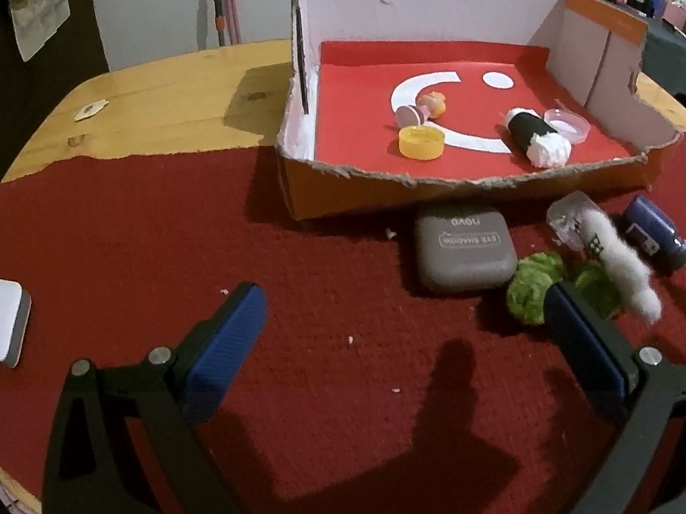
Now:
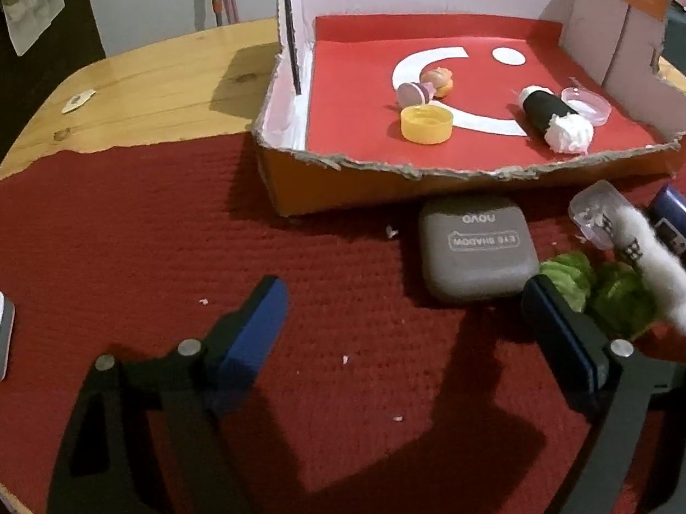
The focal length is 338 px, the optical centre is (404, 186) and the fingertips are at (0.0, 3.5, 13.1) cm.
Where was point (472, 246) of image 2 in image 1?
[459, 244]
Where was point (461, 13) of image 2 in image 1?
[456, 40]
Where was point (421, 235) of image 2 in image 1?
[416, 236]
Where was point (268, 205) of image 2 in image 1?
[283, 210]
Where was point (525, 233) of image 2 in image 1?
[505, 234]
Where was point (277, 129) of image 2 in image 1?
[293, 144]
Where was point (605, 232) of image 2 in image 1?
[577, 234]
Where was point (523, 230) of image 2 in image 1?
[504, 232]
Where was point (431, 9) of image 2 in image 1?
[428, 36]
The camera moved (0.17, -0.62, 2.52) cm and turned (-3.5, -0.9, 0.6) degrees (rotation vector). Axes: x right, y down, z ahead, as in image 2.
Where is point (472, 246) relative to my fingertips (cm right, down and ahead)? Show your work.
Same point in image 1: (459, 244)
Lens distortion: small
Corrected for the turn = (459, 244) rotated by (3.5, 0.9, -0.6) degrees = (464, 222)
Parallax in y = 222 − 246 = -24 px
Pixels from centre = 222 − 186 = 36 px
Depth = (focal length × move down − pixels from centre × move ahead) ÷ parallax = (338 × (-0.62) − 36 × 2.52) ÷ (-24) = (-209.56 − 90.72) ÷ (-24) = -300.28 ÷ (-24) = 12.5 cm
Right of the camera = (x − centre x) × depth ÷ focal length = (472 − 404) × 12.5 ÷ 338 = 2.5 cm
Down from the camera = (y − centre y) × depth ÷ focal length = (246 − 186) × 12.5 ÷ 338 = 2.2 cm
From the fingertips = (right, down, depth) − fingertips = (2.5, 2.2, 12.5) − (0.0, 3.5, 13.1) = (2.5, -1.3, -0.6) cm
Between the fingers? maybe
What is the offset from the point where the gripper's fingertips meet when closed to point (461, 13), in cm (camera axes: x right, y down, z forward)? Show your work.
Same point in image 1: (456, 40)
Lens distortion: too large to triangulate
Depth ≈ 29.2 cm
Right of the camera ≈ 5.5 cm
Down from the camera ≈ -16.8 cm
From the fingertips = (right, down, depth) − fingertips = (5.5, -16.8, 29.2) − (0.0, 3.5, 13.1) = (5.5, -20.3, 16.1) cm
Between the fingers? no
